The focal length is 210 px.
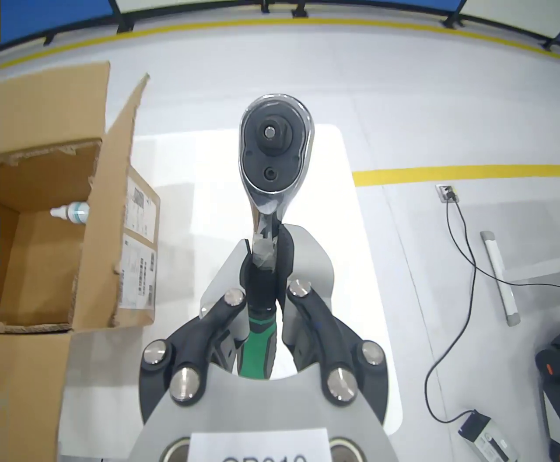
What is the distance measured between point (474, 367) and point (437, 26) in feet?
9.560

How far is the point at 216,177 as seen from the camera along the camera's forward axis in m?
0.424

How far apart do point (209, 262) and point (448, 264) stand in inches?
44.76

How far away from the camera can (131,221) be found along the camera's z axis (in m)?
0.304

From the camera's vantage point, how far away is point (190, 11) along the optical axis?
167.7 centimetres

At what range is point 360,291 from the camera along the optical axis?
36.4cm

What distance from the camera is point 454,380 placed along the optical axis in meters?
0.789

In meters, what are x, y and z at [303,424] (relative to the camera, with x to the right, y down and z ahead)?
(0.008, 0.048, 0.051)

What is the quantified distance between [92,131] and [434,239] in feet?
4.262

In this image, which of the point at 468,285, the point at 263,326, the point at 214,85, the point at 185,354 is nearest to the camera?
the point at 185,354

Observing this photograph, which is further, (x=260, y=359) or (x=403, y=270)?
(x=403, y=270)

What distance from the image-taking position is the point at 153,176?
0.422 m

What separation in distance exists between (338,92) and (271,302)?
66.95 inches

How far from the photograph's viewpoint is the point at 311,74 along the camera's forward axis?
4.821 ft

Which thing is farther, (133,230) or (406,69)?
(406,69)

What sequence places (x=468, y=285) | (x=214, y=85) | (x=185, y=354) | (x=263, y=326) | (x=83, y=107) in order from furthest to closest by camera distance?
(x=214, y=85)
(x=468, y=285)
(x=83, y=107)
(x=263, y=326)
(x=185, y=354)

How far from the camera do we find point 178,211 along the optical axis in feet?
1.310

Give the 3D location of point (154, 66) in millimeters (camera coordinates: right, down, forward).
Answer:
(-868, -1227, 1478)

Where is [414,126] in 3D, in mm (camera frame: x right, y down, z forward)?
(952, -692, 1322)

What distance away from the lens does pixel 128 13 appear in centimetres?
159.7

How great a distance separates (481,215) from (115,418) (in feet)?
5.407

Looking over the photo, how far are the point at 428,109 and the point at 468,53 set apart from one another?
1147 millimetres

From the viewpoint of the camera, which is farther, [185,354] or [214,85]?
[214,85]
